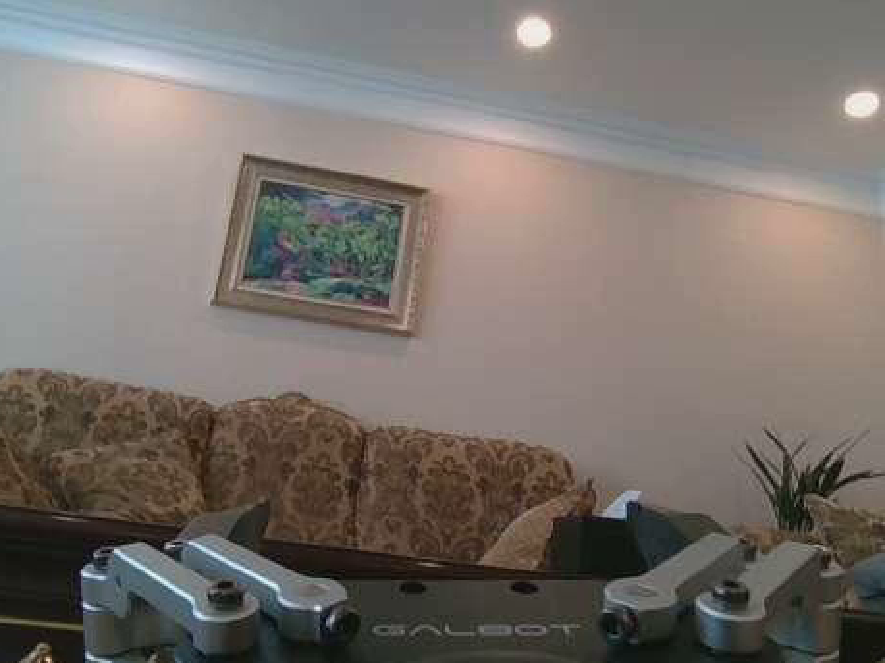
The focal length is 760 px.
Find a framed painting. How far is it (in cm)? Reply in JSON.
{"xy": [326, 245], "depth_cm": 319.2}
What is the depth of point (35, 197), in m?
3.04
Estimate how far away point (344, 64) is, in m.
3.37
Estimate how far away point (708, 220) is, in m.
3.54
